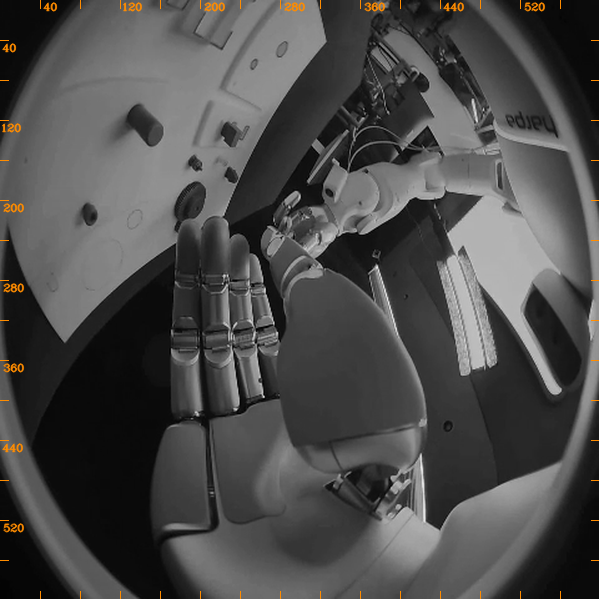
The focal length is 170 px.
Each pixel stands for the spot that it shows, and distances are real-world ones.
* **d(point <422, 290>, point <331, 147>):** 5 feet
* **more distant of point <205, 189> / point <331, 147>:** point <331, 147>
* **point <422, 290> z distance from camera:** 5 feet
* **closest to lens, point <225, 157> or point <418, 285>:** point <225, 157>
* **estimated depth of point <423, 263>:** 6 feet
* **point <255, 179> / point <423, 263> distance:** 7 feet
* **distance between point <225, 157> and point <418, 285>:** 7 feet
